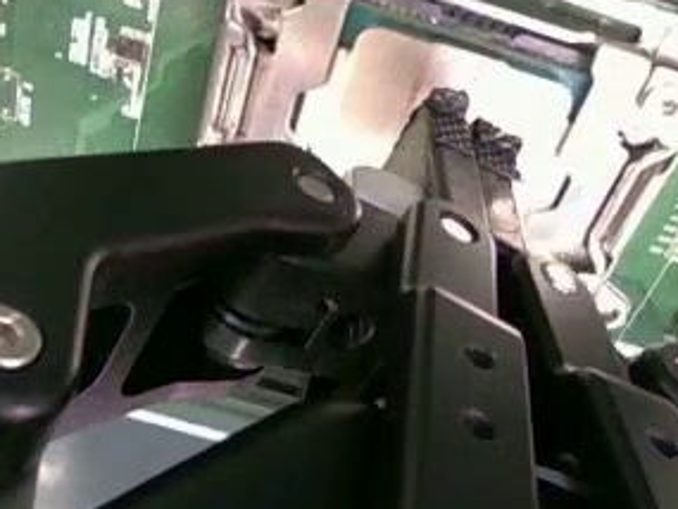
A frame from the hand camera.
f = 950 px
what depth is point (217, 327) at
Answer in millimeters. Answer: 109 millimeters
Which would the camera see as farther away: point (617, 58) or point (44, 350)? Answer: point (617, 58)
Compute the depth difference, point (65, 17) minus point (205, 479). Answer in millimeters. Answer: 95 millimeters
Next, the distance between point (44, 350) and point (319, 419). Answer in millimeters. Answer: 25 millimeters
